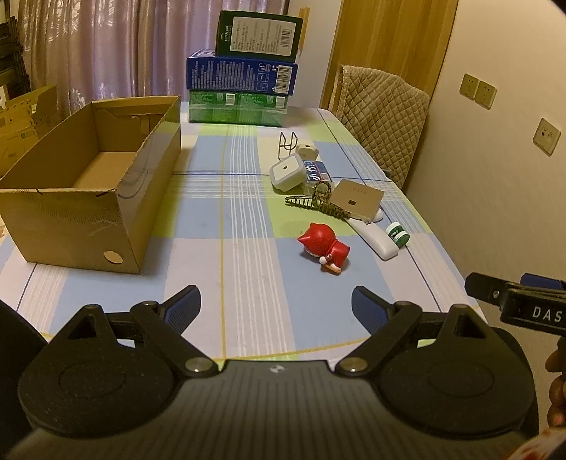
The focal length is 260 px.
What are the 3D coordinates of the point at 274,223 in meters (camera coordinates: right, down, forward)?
(-0.004, -0.002, 0.412)

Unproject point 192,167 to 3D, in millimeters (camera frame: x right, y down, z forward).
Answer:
(-169, -114, 500)

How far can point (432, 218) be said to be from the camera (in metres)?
0.991

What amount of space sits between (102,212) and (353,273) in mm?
322

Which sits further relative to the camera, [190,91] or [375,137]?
[375,137]

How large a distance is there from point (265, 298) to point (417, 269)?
0.247 meters

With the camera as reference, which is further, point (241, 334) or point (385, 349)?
point (241, 334)

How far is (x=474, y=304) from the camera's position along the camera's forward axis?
0.323 m

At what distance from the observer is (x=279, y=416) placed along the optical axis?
1.69 inches

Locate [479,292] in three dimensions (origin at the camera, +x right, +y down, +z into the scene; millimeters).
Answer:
(155, 52, 154)

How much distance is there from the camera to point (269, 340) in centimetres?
26.6

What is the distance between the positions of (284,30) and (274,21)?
3.6 cm

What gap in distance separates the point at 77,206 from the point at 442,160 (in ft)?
3.772

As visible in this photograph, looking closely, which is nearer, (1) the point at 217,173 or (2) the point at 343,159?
(1) the point at 217,173

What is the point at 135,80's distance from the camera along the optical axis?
1312 mm

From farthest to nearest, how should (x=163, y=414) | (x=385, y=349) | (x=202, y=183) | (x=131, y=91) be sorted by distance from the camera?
(x=131, y=91) > (x=202, y=183) > (x=385, y=349) > (x=163, y=414)

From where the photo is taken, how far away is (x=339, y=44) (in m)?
0.726

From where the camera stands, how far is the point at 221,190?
456mm

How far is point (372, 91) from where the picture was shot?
0.812 meters

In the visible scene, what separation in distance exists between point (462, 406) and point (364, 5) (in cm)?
101.1

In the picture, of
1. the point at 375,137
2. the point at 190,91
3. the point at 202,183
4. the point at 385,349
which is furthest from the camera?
the point at 375,137

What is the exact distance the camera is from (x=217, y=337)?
26.0cm

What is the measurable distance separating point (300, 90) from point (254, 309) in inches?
41.25
